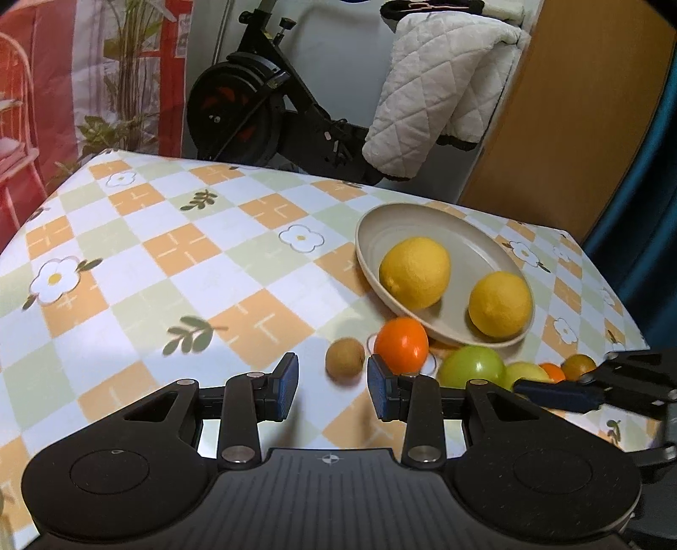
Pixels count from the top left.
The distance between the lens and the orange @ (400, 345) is 19.9cm.
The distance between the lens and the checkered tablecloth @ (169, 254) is 24.9cm.
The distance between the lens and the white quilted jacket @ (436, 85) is 59.3cm.
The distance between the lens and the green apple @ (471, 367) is 18.7cm.
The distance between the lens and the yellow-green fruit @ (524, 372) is 19.0cm.
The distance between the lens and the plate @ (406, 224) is 34.3cm.
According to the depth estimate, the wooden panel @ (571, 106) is 40.6cm from the camera.
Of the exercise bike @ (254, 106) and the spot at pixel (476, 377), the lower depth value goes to the spot at pixel (476, 377).
